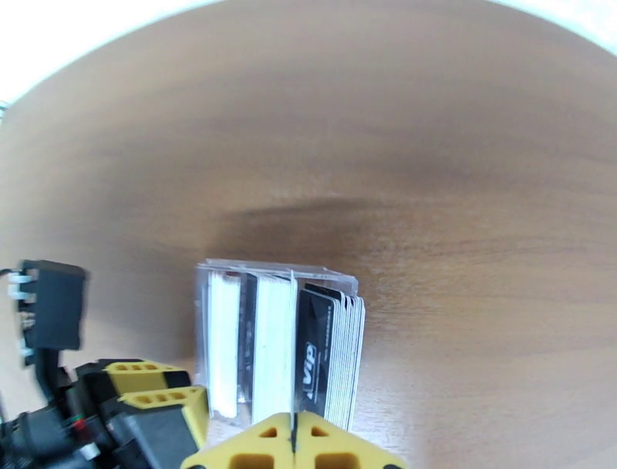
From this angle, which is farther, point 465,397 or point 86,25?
point 86,25

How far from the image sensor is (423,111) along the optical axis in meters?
0.219

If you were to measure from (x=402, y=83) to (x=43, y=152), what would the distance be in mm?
425

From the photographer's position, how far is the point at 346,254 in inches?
9.00

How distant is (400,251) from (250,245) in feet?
0.359

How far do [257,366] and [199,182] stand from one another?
15.3 cm

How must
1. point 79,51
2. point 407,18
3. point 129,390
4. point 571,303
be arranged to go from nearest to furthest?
1. point 129,390
2. point 571,303
3. point 407,18
4. point 79,51

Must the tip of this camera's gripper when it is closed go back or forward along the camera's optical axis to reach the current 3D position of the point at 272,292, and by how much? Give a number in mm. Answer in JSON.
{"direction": "forward", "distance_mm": 84}

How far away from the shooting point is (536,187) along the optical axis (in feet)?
0.663

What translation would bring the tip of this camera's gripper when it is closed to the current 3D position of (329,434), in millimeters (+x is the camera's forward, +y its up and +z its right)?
(-15, 2, 4)

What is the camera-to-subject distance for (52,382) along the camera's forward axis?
123 millimetres

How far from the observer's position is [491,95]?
8.19 inches

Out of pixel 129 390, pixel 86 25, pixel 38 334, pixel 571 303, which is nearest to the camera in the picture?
pixel 38 334

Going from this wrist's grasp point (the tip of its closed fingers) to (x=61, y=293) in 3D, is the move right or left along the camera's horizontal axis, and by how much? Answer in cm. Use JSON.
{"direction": "left", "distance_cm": 11.8}

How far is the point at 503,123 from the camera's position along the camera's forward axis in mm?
207

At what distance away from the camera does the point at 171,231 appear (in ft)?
0.834

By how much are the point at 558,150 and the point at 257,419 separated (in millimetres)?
311

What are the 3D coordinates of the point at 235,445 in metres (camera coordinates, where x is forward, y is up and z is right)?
(0.068, -0.047, -0.017)

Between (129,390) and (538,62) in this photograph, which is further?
(538,62)

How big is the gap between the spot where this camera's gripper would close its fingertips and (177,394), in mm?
116

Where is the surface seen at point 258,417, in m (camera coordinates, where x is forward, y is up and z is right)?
(0.179, -0.099, -0.028)

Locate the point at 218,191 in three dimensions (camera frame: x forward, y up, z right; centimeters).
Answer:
(24.7, 4.9, -6.7)

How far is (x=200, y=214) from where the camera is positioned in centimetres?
24.9

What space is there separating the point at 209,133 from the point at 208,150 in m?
0.016

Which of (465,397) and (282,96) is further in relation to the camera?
(282,96)

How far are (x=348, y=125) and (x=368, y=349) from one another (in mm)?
166

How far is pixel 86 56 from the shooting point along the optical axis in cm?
29.1
